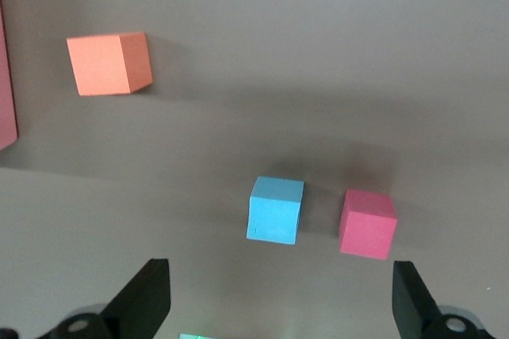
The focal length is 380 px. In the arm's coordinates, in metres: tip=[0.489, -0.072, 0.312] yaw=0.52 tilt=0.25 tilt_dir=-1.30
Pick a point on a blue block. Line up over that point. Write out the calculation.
Blue block: pixel (276, 197)
Where the gripper would land: (313, 92)
Gap right in the image ≈ -0.044 m
Gap up in the image ≈ -0.117 m
Image right, in the arm's axes = (cos(yaw), sin(yaw)) = (cos(0.52), sin(0.52)) = (0.868, 0.497)
Image up, in the arm's axes = (-sin(yaw), cos(yaw)) = (-0.497, 0.868)
Move = gap right · image right + gap up · image up = -0.044 · (0.868, 0.497) + (-0.117) · (-0.497, 0.868) = (0.020, -0.123) m
Goal = tip + move = (0.489, -0.072) + (0.020, -0.123) = (0.509, -0.195) m
Distance to move = √(0.020² + (-0.123)²) = 0.125 m
Lined up before the move (within 0.02 m)? 0.125 ≥ 0.02, so no
